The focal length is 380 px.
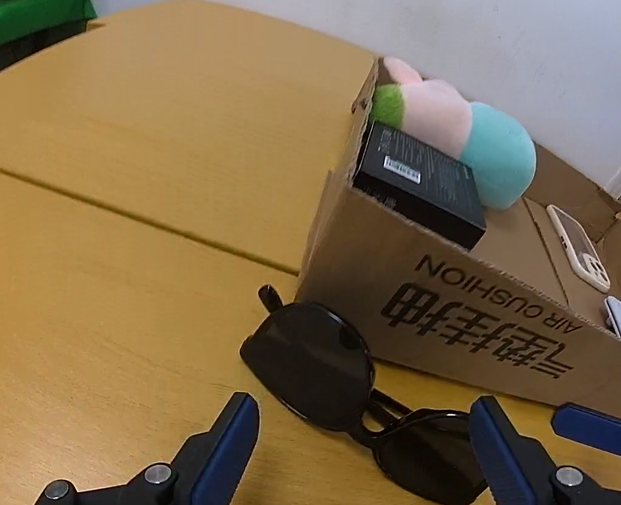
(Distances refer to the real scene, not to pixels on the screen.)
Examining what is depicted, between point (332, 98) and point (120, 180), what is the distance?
0.312 meters

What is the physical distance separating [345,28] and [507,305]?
847 mm

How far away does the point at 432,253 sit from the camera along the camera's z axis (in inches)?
5.39

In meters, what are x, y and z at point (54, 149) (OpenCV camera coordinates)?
(-0.200, -0.085, 0.235)

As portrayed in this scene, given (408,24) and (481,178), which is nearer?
(481,178)

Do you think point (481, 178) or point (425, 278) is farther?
point (481, 178)

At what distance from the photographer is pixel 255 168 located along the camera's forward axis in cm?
28.9

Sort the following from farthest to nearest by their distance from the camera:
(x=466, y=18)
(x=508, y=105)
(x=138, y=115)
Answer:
1. (x=508, y=105)
2. (x=466, y=18)
3. (x=138, y=115)

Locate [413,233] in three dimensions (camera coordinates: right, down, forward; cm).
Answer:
(3.7, -0.7, 13.3)

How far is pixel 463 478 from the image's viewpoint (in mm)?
135

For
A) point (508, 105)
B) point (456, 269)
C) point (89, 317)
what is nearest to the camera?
point (456, 269)

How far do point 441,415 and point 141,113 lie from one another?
328 mm

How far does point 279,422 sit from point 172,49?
0.484 metres

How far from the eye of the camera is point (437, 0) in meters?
0.693

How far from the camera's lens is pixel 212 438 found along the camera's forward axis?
0.290 ft

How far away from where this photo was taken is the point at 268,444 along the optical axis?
148 mm

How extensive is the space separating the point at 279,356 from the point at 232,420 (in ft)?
0.200

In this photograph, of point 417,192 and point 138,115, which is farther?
point 138,115

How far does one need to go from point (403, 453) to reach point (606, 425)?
0.100 metres

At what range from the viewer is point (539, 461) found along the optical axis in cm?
6.4

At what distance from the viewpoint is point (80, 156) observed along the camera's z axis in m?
0.239

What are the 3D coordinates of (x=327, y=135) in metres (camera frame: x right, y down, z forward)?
(0.015, -0.119, 0.371)

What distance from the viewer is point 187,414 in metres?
0.147
